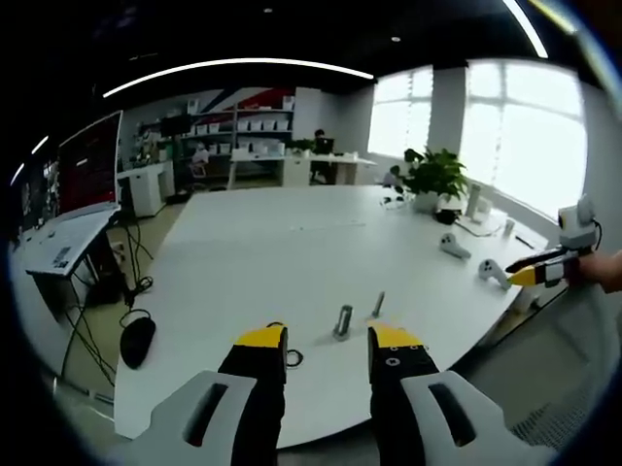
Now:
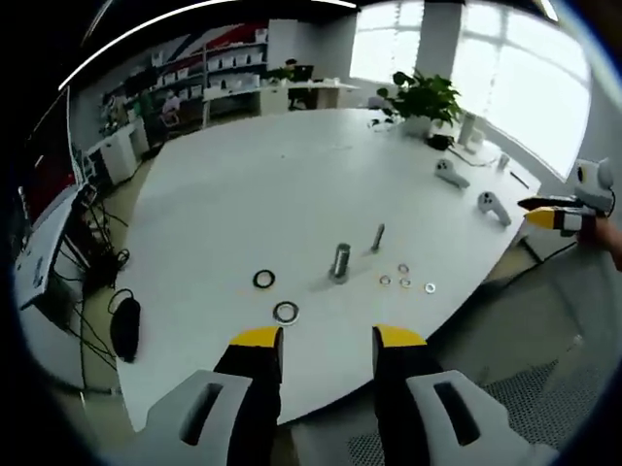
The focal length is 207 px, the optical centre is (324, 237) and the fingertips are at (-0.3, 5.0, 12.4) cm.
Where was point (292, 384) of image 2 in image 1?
[290, 418]
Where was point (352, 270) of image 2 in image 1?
[353, 330]
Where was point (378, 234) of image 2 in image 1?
[379, 300]
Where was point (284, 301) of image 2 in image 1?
[291, 349]
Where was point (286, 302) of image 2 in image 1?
[293, 351]
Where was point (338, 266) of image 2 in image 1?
[342, 325]
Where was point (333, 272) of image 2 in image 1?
[337, 331]
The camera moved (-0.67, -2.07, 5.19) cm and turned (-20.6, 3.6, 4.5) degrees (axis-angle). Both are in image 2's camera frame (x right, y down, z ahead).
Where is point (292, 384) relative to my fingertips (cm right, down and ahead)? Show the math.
Same point in image 1: (290, 418)
Lens distortion: too large to triangulate
Depth ≈ 20.1 cm
Right of the camera ≈ -4.0 cm
Down from the camera ≈ 17.9 cm
From the fingertips = (right, down, depth) - fingertips = (-4.0, 17.9, 20.1) - (-0.3, 5.0, 12.4) = (-3.7, 12.9, 7.7) cm
Would the fingertips close on that exact spot? no
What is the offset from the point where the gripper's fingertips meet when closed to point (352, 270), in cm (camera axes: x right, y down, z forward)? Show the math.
Same point in image 1: (353, 330)
Lens distortion: too large to triangulate
Depth ≈ 32.3 cm
Right of the camera = (x - centre x) · depth / focal length = (352 - 324) · 32.3 / 207 = 4.4 cm
Down from the camera = (y - centre y) · depth / focal length = (270 - 237) · 32.3 / 207 = 5.1 cm
From the fingertips = (right, down, depth) - fingertips = (4.4, 5.1, 32.3) - (-0.3, 5.0, 12.4) = (4.7, 0.1, 19.9) cm
Would the fingertips close on that exact spot? no
